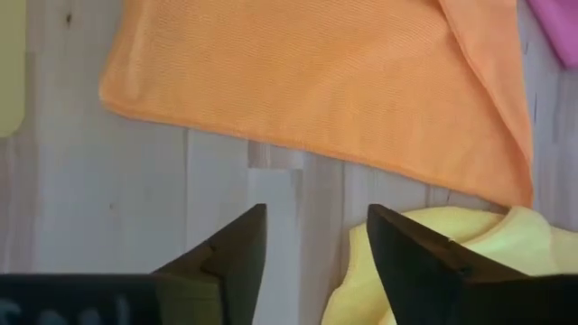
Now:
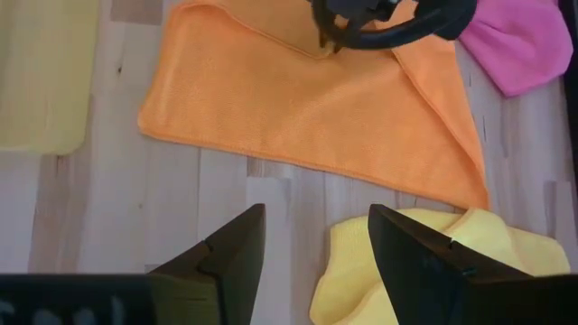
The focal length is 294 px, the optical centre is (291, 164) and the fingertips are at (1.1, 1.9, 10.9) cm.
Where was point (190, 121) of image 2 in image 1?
[172, 93]
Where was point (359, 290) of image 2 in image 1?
[381, 301]
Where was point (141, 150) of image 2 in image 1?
[106, 131]
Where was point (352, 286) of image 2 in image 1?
[373, 297]
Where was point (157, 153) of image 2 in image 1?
[129, 135]
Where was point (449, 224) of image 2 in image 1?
[487, 226]
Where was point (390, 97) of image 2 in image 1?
[431, 65]
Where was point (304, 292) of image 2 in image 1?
[316, 302]
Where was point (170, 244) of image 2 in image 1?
[151, 252]
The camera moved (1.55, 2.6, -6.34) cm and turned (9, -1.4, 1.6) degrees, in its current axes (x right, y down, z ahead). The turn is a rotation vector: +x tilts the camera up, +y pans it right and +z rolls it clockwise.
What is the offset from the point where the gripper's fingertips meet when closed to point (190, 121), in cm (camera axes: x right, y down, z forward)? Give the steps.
Match in image 1: (172, 93)
Lens distortion: small
Without the rotation = (172, 93) rotated by (-9, 1.4, -1.6) degrees = (182, 144)
Disparity in y = 144 - 121 = 23 px
Pixels from centre = 144 - 164 = -20 px
Depth = (focal length * move down - pixels from centre * move ahead) / disparity = (294 * 2.6 - (-20) * (-6.34)) / 23 = (764.4 - 126.8) / 23 = 637.6 / 23 = 27.7 cm
Right of the camera = (x - centre x) * depth / focal length = (190 - 291) * 27.7 / 294 = -9.5 cm
Down from the camera = (y - centre y) * depth / focal length = (121 - 164) * 27.7 / 294 = -4.1 cm
Offset = (right, down, depth) - fingertips = (-9.5, -4.1, 27.7) - (1.1, 1.9, 10.9) = (-10.6, -6.0, 16.8) cm
Is that point where the fingertips would close? no
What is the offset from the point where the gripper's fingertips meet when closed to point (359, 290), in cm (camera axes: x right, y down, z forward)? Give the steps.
Match in image 1: (381, 301)
Lens distortion: small
Without the rotation = (381, 301) rotated by (-9, 1.4, -1.6) degrees = (403, 361)
Disparity in y = 361 - 290 = 71 px
Pixels from centre = 361 - 164 = 197 px
Depth = (focal length * move down - pixels from centre * move ahead) / disparity = (294 * 2.6 - 197 * (-6.34)) / 71 = (764.4 - (-1248.98)) / 71 = 2013.38 / 71 = 28.4 cm
Right of the camera ~ 6.7 cm
Down from the camera ~ 12.2 cm
Offset = (right, down, depth) - fingertips = (6.7, 12.2, 28.4) - (1.1, 1.9, 10.9) = (5.6, 10.3, 17.5) cm
Is that point where the fingertips would close? no
